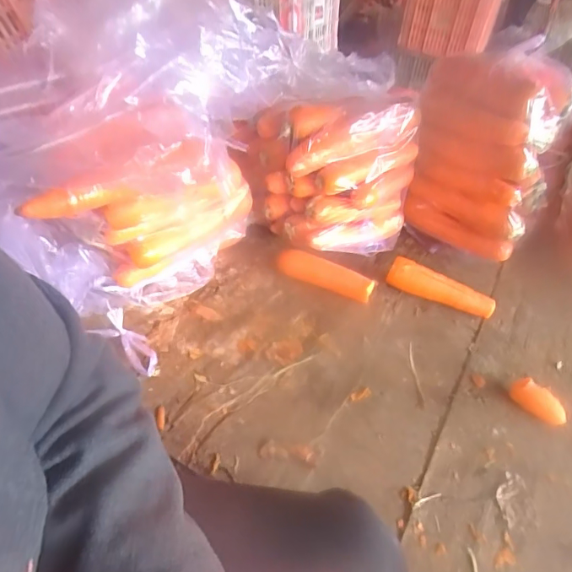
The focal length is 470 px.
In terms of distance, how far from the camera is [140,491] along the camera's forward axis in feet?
0.919

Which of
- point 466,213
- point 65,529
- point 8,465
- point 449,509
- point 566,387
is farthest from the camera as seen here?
point 466,213

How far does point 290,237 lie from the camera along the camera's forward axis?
2.649 feet

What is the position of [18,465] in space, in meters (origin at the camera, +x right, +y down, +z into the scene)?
(-0.119, 0.080, 0.208)

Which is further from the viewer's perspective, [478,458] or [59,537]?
[478,458]

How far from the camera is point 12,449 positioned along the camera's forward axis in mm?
204

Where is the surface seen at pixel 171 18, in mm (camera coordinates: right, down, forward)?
(-148, -346, 630)

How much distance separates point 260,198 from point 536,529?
63.4 cm

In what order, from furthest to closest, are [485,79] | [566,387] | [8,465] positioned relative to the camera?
[485,79] → [566,387] → [8,465]

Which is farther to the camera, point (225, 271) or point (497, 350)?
point (225, 271)

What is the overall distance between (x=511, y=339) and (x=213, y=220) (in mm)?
485

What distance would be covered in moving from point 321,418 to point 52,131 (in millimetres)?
477

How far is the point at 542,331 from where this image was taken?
2.401 ft

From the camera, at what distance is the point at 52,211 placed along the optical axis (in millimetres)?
554

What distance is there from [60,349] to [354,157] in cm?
57.4

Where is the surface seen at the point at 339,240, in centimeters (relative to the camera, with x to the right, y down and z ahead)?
(9.0, -7.7, 79.9)

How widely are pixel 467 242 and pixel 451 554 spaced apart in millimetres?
531

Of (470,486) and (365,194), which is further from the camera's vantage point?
(365,194)

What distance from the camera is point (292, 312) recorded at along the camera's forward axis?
2.352 feet

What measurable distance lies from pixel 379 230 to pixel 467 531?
1.681ft

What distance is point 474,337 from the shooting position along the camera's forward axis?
2.361ft

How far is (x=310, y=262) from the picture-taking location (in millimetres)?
773

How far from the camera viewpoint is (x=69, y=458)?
0.275 metres
